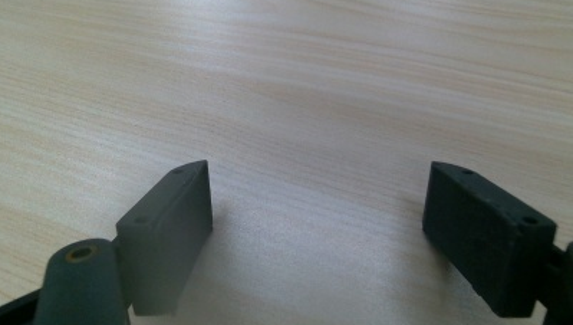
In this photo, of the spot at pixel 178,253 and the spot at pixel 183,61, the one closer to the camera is the spot at pixel 178,253.
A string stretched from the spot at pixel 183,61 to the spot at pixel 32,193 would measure 8 centimetres.
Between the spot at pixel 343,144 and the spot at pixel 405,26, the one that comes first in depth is the spot at pixel 343,144.
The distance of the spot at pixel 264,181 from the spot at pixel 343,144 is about 3 centimetres.
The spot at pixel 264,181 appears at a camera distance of 11 centimetres.
